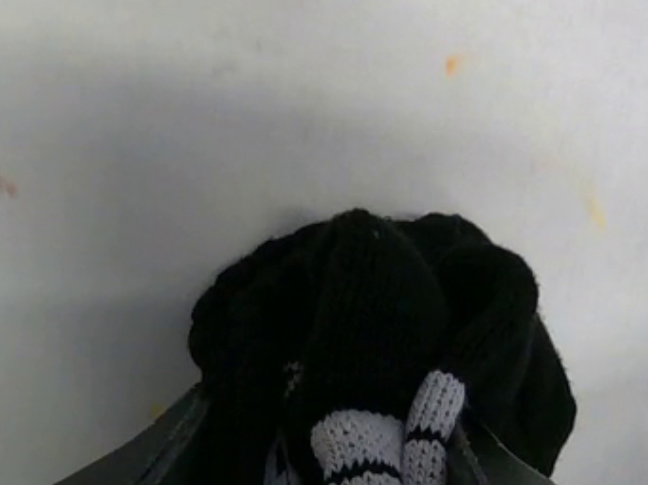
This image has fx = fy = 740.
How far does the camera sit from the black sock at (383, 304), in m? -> 0.127
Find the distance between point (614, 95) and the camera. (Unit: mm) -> 219
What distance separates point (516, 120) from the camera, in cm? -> 20.0
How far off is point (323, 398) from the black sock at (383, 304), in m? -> 0.019
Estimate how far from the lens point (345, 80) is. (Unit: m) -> 0.172
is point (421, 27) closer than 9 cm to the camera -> no
